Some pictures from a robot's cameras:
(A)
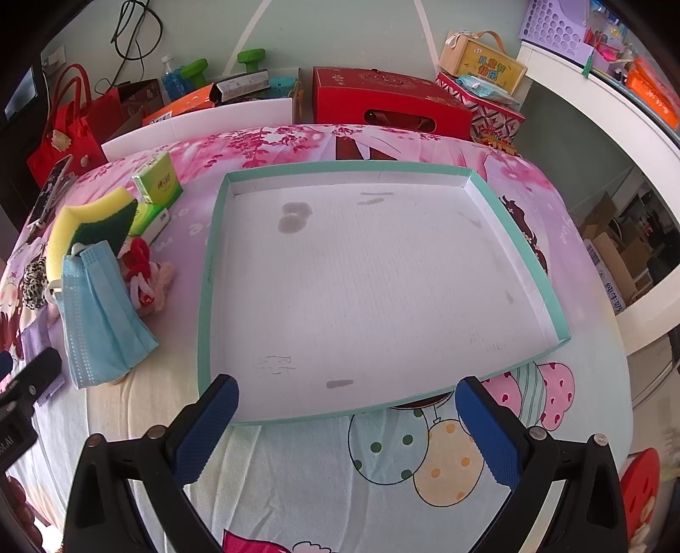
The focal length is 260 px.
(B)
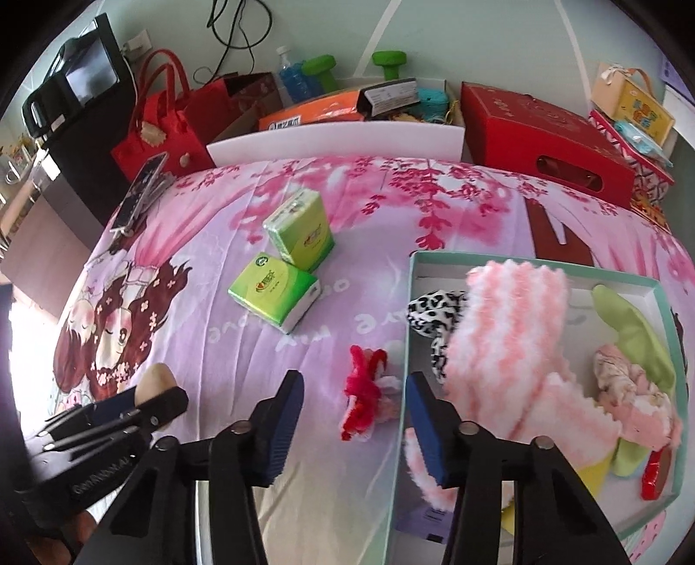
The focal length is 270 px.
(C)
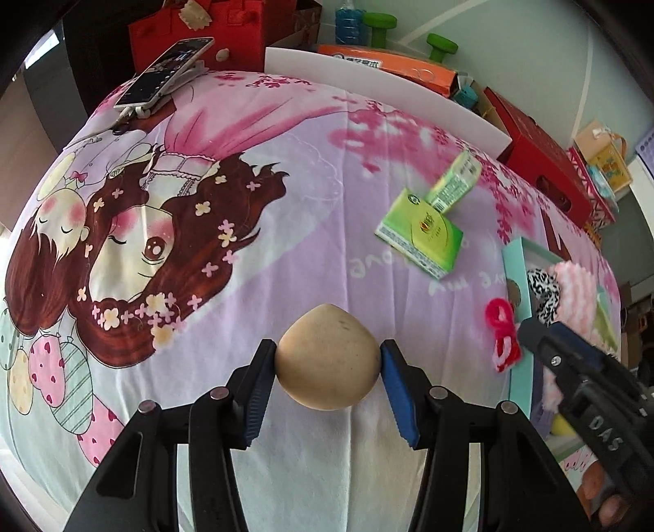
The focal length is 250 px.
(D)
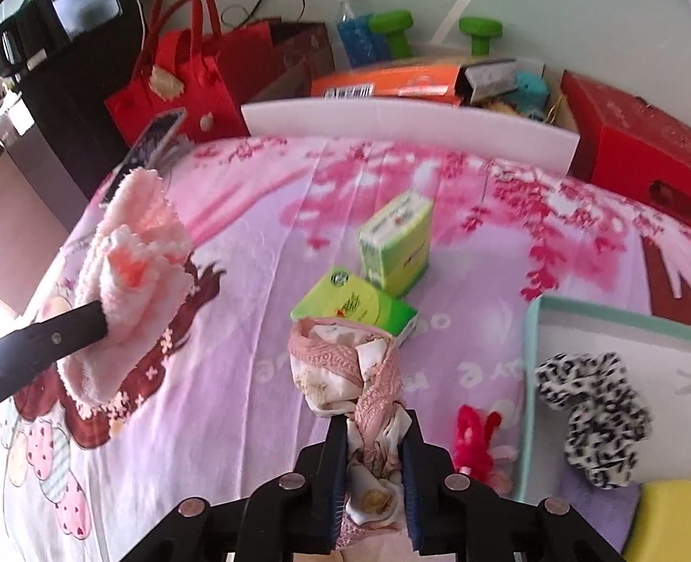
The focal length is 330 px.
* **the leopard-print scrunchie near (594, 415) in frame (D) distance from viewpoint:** 0.107 m
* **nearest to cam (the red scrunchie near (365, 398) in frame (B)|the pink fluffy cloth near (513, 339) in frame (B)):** The pink fluffy cloth
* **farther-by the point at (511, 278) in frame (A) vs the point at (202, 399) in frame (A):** 0.148 m
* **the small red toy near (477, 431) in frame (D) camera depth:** 0.141 m
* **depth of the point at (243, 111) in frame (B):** 0.412 m
